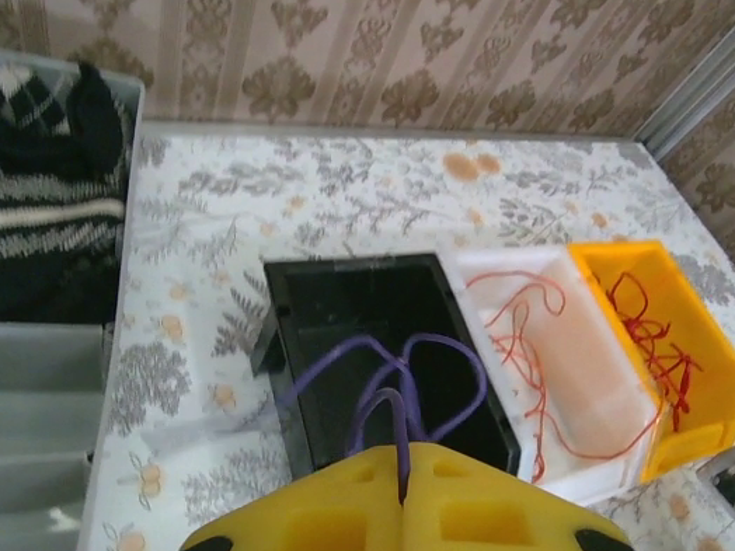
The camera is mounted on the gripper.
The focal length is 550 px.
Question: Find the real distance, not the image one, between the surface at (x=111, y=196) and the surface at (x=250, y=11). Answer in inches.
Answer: 8.1 in

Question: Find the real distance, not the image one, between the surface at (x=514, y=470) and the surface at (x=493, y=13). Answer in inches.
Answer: 16.3 in

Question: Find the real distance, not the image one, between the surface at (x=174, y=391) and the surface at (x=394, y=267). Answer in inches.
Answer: 6.2 in

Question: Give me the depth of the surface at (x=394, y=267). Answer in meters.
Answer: 0.353 m

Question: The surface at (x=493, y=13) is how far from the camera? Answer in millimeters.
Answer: 509 mm

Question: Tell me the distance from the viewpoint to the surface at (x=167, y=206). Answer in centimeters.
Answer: 41.4 cm

